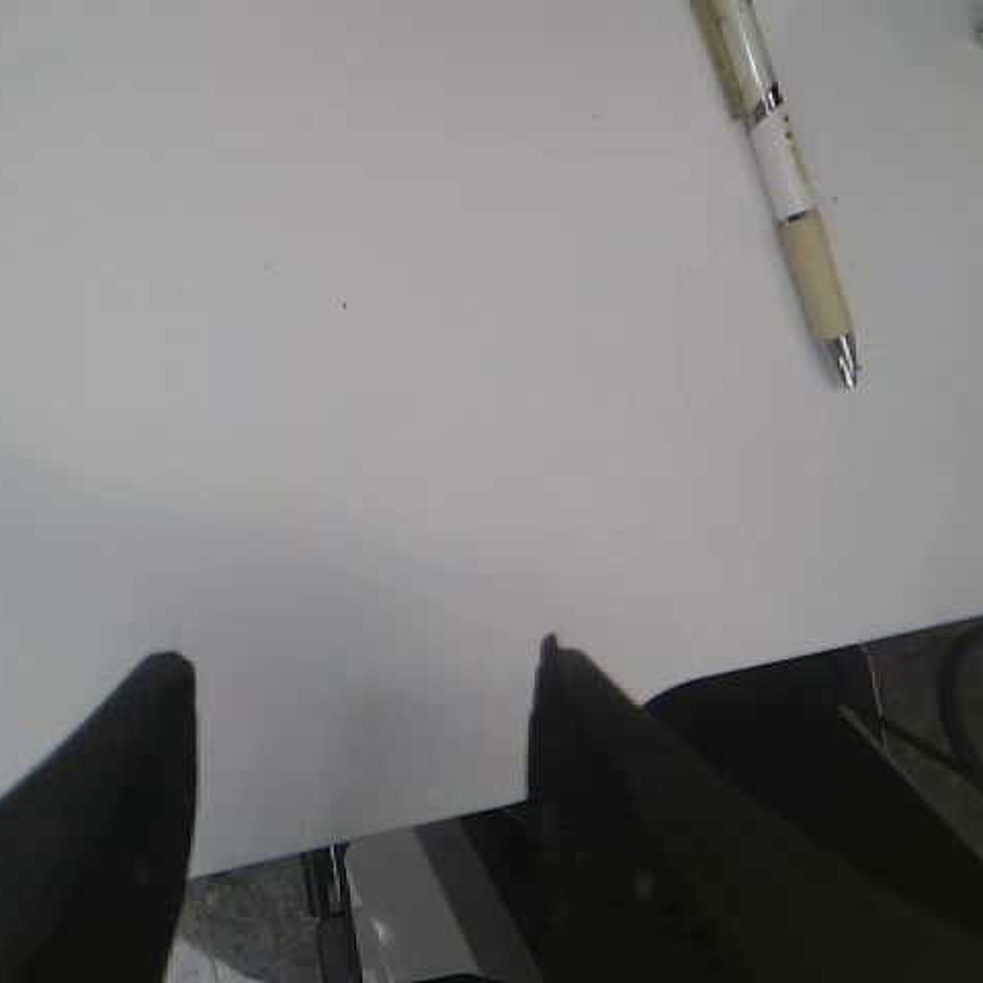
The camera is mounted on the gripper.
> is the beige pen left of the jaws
nope
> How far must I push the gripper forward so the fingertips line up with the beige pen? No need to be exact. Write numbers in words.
twenty-three centimetres
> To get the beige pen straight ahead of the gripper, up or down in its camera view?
up
